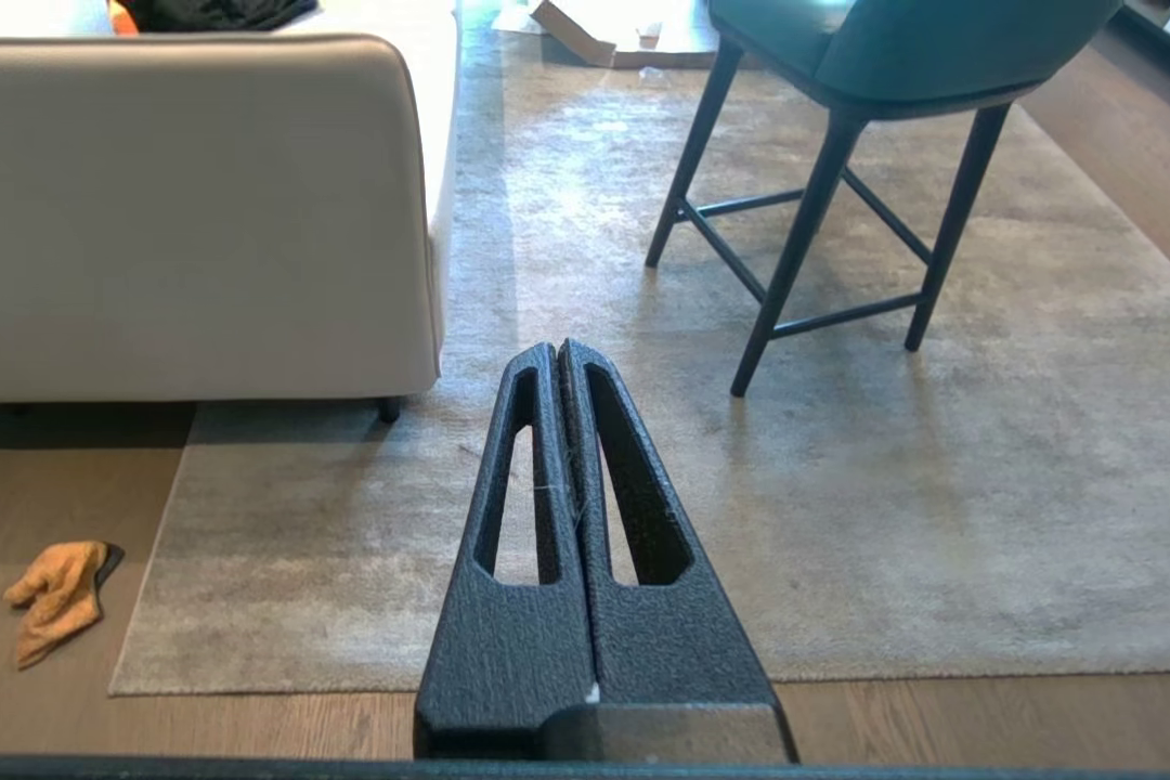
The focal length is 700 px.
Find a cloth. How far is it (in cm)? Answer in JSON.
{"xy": [56, 598], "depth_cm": 97.2}
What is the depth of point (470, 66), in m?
1.937
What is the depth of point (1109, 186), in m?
1.640
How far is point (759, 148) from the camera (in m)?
1.714
